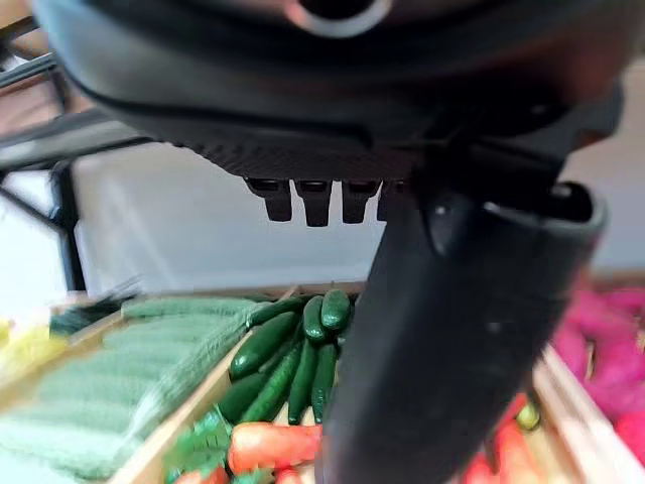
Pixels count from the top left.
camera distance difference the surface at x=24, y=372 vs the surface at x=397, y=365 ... 0.43 meters.
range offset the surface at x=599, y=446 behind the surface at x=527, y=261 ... 0.17 meters.
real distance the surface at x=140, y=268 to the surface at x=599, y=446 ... 1.07 meters.
